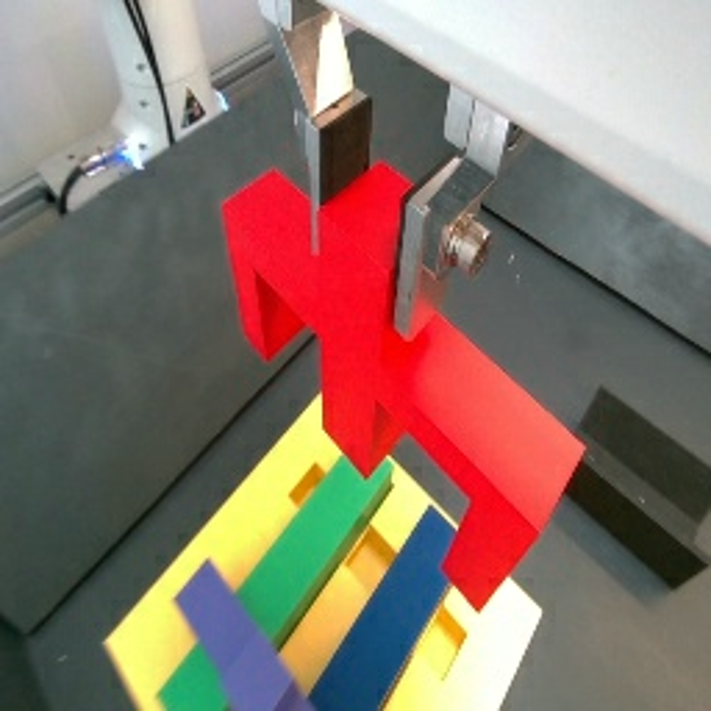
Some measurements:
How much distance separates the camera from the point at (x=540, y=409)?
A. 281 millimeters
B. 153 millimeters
B
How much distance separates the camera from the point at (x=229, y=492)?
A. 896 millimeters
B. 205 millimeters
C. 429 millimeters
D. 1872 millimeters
C
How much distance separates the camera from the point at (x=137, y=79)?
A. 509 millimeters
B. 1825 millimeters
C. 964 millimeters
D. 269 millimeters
A
